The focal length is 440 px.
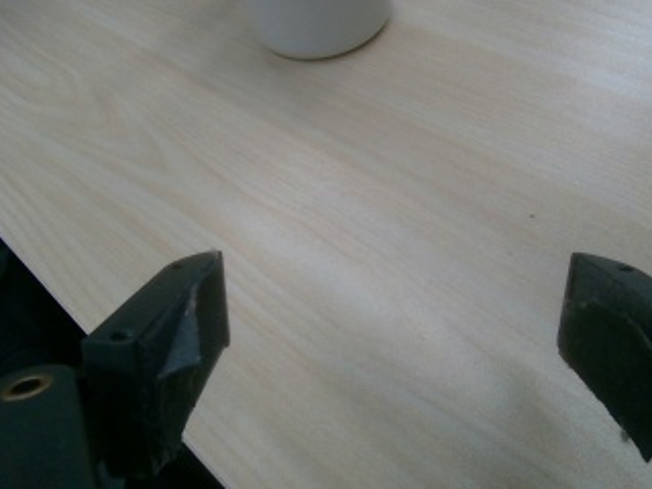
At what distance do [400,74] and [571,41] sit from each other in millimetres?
75

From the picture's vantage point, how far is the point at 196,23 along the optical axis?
0.242m

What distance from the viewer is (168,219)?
0.172 meters

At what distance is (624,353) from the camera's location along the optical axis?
7.4 centimetres

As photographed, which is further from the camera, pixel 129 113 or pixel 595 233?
pixel 129 113

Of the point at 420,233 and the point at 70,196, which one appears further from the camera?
the point at 70,196

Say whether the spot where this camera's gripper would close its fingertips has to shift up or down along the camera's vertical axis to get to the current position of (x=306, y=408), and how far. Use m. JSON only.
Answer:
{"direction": "down", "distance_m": 0.040}

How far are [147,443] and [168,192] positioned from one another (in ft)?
0.421

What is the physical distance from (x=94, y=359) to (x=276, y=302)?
82mm

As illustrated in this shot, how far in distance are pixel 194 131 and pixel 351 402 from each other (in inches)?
5.28

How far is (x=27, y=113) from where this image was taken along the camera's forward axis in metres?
0.226

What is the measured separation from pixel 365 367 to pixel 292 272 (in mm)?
41

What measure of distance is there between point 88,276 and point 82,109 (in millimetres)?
99

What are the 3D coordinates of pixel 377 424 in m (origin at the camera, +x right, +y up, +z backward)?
(0.014, -0.049, -0.119)

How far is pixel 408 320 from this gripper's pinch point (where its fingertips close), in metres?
0.029

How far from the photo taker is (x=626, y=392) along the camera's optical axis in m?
0.074

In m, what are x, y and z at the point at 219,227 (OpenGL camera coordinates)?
(-0.039, 0.006, -0.165)

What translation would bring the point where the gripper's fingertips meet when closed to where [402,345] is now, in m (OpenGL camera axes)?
(0.007, -0.023, -0.018)

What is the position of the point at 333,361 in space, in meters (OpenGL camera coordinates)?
(0.002, -0.035, -0.131)

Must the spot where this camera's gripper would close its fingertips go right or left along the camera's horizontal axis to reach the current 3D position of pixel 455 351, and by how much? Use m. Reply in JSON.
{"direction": "right", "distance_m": 0.022}

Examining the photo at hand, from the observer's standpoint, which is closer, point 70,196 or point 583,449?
point 583,449

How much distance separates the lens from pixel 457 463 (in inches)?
4.36

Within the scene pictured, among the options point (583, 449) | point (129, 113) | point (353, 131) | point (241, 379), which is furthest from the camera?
point (129, 113)

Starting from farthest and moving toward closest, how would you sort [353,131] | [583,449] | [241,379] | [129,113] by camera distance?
[129,113], [353,131], [241,379], [583,449]

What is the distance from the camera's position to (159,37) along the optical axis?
241 millimetres

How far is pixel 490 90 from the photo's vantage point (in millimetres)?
178

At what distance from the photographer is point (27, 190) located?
7.69 inches
